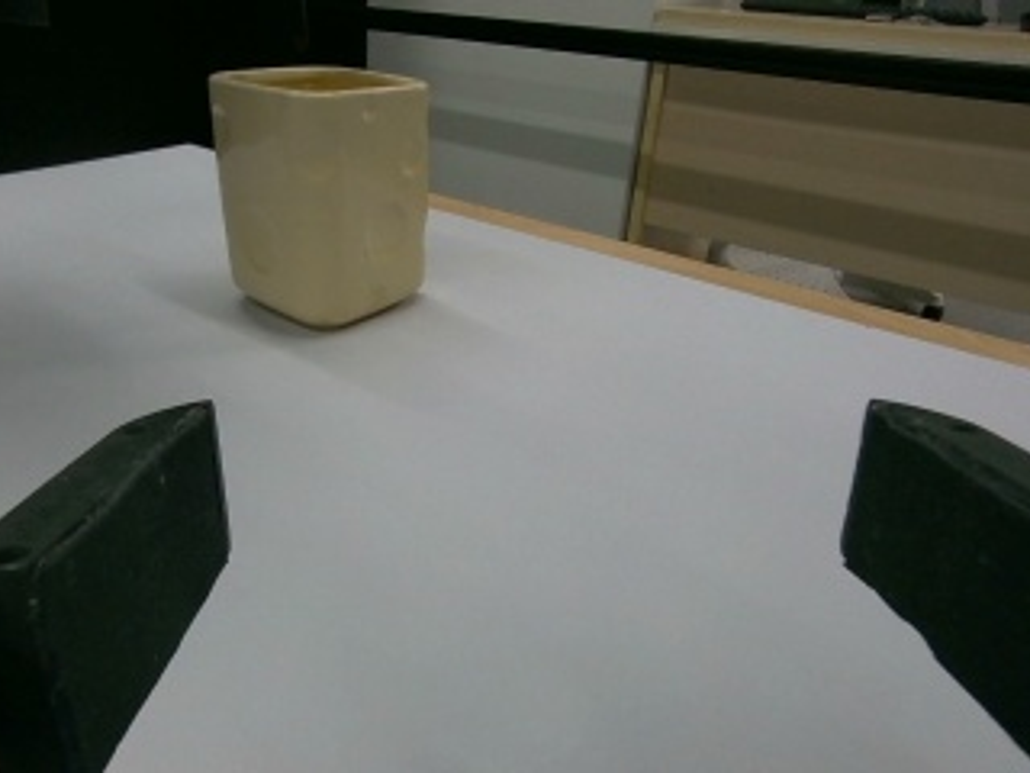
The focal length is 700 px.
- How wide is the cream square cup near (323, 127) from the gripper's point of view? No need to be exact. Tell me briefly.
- roughly 10 centimeters
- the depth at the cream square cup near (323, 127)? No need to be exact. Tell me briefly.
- Looks like 29 centimeters.
